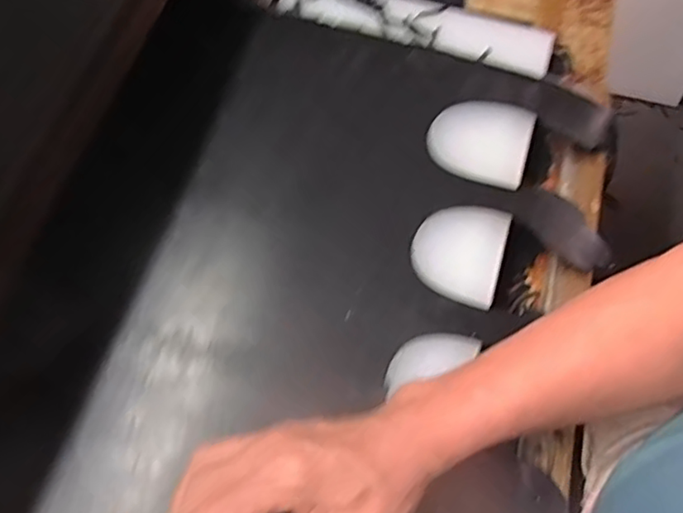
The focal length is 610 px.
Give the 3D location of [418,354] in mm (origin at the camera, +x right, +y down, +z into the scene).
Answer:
(52, 66, 415)

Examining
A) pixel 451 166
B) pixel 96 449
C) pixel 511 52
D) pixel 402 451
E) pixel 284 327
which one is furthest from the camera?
pixel 511 52

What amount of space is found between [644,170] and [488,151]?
1.29m

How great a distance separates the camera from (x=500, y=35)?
1.879ft

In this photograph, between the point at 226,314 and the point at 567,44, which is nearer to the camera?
the point at 226,314

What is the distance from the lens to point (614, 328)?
0.36 meters

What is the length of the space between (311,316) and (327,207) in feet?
0.29

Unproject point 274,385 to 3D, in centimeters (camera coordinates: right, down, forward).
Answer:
(-4.5, 8.7, 41.3)

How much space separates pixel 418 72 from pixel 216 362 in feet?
1.00

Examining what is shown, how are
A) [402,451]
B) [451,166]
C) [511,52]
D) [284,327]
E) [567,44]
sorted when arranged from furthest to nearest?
[567,44], [511,52], [451,166], [284,327], [402,451]

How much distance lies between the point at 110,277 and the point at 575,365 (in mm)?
307

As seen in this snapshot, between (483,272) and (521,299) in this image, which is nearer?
(483,272)

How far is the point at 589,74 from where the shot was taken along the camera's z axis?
615 millimetres

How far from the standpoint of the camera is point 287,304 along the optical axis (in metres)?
0.44

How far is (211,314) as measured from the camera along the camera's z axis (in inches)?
16.97

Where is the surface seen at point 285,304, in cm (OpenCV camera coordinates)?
(-4.0, 3.5, 43.8)

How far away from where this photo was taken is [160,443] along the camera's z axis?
388mm

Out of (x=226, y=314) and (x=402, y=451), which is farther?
(x=226, y=314)

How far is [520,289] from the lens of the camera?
50.5cm

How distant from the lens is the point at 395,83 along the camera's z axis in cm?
52.2

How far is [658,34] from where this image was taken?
6.084ft

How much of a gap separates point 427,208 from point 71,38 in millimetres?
307

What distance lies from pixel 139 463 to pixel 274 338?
0.12 meters
